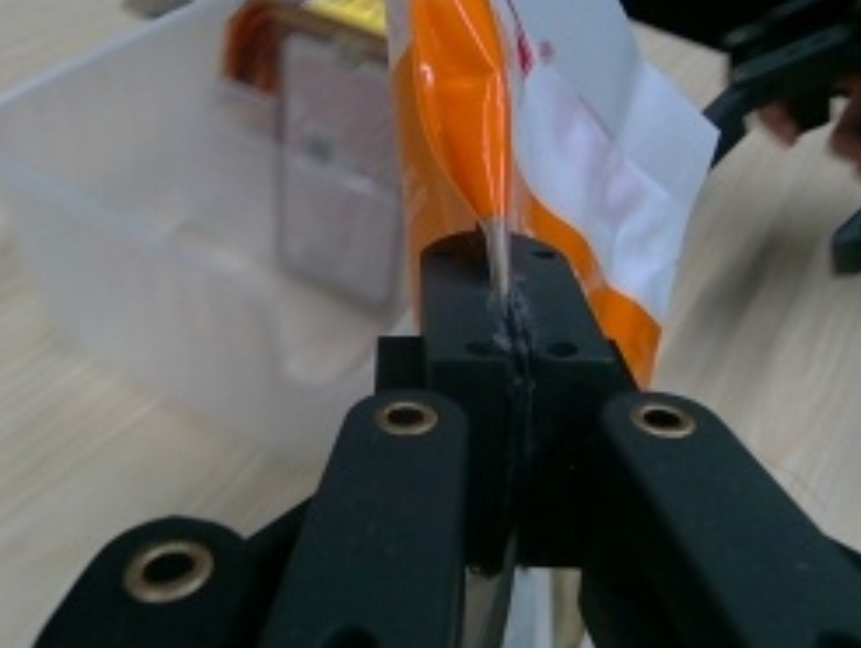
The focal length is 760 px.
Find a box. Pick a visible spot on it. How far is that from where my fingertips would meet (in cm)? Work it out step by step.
Where the fingertips would meet: pixel (484, 299), depth ≈ 11.4 cm
Box: pixel (134, 169), depth ≈ 32.0 cm
Forward = object depth - fingertip depth = 32.0 - 11.4 = 20.6 cm
Right of the fingertips ≈ -13.0 cm
Down from the fingertips ≈ -4.1 cm
Distance = sqrt(forward^2 + right^2 + down^2) = sqrt(20.6^2 + (-13.0)^2 + (-4.1)^2) = 24.7 cm
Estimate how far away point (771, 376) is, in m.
0.324
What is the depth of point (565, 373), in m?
0.080
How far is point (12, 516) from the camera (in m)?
0.235
